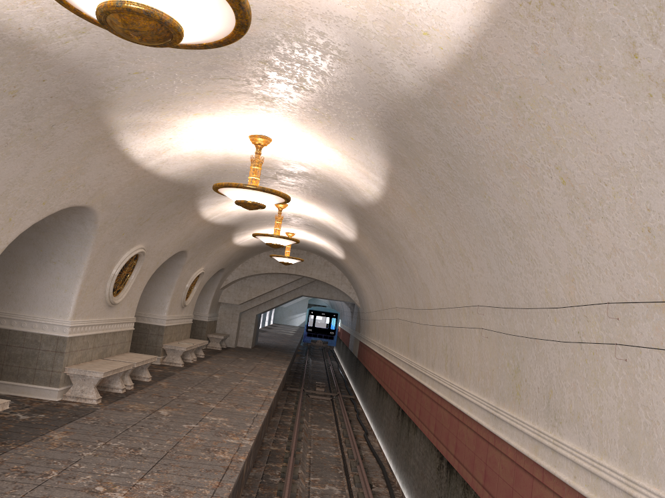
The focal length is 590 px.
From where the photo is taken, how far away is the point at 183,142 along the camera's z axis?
767 cm

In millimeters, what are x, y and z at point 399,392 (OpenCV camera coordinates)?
(1311, 2825, 11613)

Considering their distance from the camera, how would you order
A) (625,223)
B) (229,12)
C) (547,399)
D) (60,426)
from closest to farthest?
(229,12) < (625,223) < (547,399) < (60,426)

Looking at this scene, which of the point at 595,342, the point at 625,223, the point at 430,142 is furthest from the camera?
the point at 430,142

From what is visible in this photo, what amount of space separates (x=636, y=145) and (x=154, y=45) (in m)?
2.35

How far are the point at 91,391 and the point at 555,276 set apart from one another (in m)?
7.66

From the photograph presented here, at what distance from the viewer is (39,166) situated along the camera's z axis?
20.5 ft

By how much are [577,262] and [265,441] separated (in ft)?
33.7

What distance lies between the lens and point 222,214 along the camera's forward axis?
12901 mm

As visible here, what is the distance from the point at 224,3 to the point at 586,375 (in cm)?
311

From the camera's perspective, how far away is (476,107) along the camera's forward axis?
12.7 feet

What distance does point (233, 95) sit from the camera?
620 centimetres

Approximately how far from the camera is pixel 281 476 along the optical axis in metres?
10.2

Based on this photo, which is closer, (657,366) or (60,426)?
(657,366)

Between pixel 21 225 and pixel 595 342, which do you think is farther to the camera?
pixel 21 225

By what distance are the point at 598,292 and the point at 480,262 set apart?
214 cm

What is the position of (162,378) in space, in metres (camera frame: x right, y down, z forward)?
(-3.67, 2.79, 12.80)

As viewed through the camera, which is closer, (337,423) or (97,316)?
(97,316)

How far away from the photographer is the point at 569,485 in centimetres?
400

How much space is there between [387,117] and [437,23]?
5.98 ft

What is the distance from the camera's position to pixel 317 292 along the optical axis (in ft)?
79.8

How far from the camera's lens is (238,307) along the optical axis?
23.3 metres

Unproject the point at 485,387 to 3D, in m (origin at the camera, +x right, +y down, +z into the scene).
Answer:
(1.58, 1.43, 6.09)
